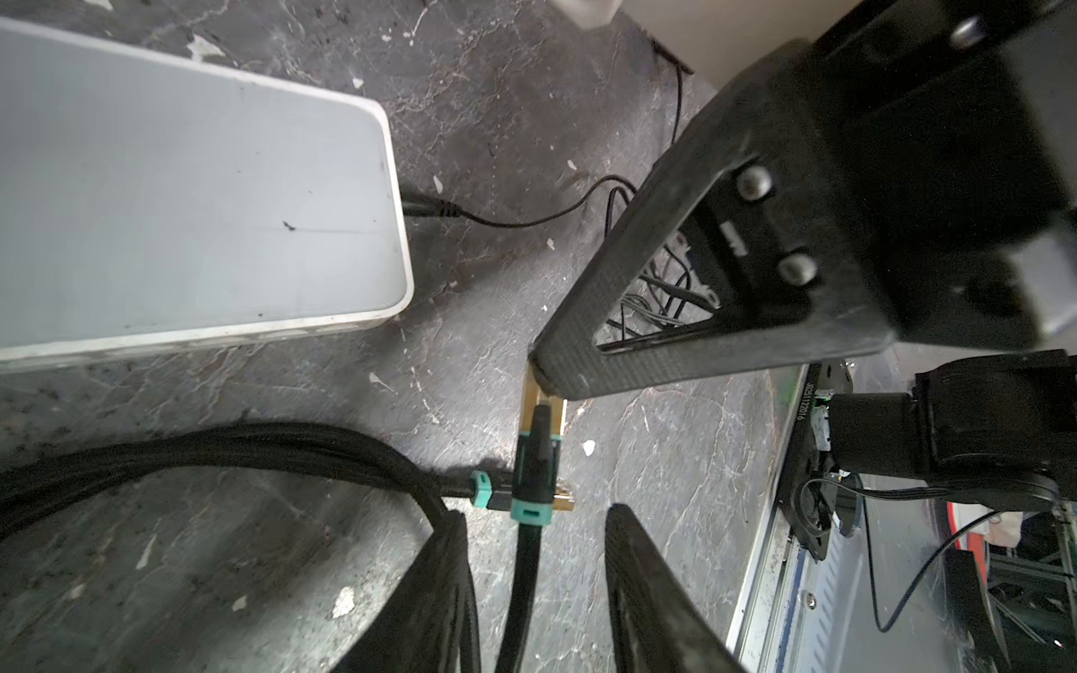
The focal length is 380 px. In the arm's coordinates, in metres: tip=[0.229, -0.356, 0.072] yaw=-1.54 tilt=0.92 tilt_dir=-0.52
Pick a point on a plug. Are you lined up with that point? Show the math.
Plug: pixel (537, 466)
Spot straight below the gripper: (524, 533)
Offset right in the picture ~ 0.001 m
Offset up in the picture ~ 0.016 m
Picture right, in the arm's axes = (cos(yaw), sin(yaw)) = (cos(-1.54), sin(-1.54)) = (0.031, -1.000)
Picture up, in the arm's axes = (-sin(yaw), cos(yaw)) = (1.000, 0.031)
Move = offset right * picture right + offset up * picture up = 0.001 * (0.031, -1.000) + 0.016 * (1.000, 0.031) = (0.016, -0.001) m
Target = tip + move = (0.229, -0.356) + (0.016, -0.001) = (0.245, -0.357) m
Distance to move = sqrt(0.016**2 + (-0.001)**2) = 0.016 m
Lined up (within 0.02 m)? 0.016 < 0.02, so yes
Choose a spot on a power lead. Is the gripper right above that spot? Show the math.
Power lead: pixel (525, 222)
Spot straight below the gripper: (524, 533)
Offset right in the picture ~ 0.033 m
Offset up in the picture ~ 0.118 m
Picture right, in the arm's axes = (cos(yaw), sin(yaw)) = (cos(-1.54), sin(-1.54)) = (0.031, -1.000)
Picture up, in the arm's axes = (-sin(yaw), cos(yaw)) = (1.000, 0.031)
Move = offset right * picture right + offset up * picture up = 0.033 * (0.031, -1.000) + 0.118 * (1.000, 0.031) = (0.119, -0.029) m
Target = tip + move = (0.229, -0.356) + (0.119, -0.029) = (0.348, -0.385) m
Distance to move = sqrt(0.119**2 + (-0.029)**2) = 0.122 m
Lined up (within 0.02 m)? 0.122 >= 0.02, so no
